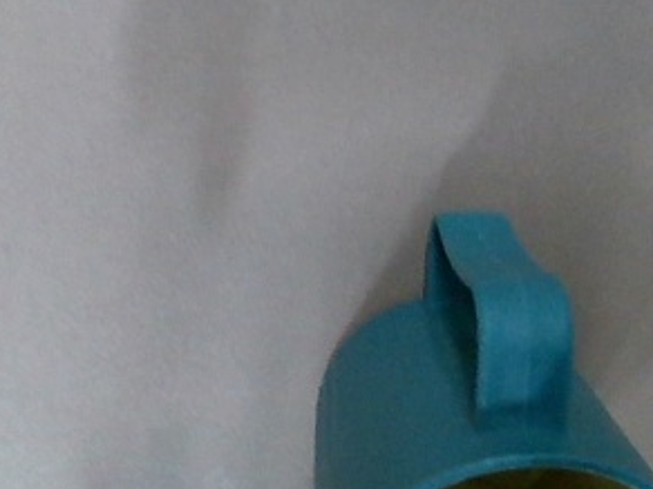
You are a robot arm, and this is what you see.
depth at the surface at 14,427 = 25.0 cm.
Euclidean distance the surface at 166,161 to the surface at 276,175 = 2.9 cm.
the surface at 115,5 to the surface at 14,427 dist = 12.4 cm.
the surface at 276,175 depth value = 22.9 cm.
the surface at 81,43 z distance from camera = 21.9 cm.
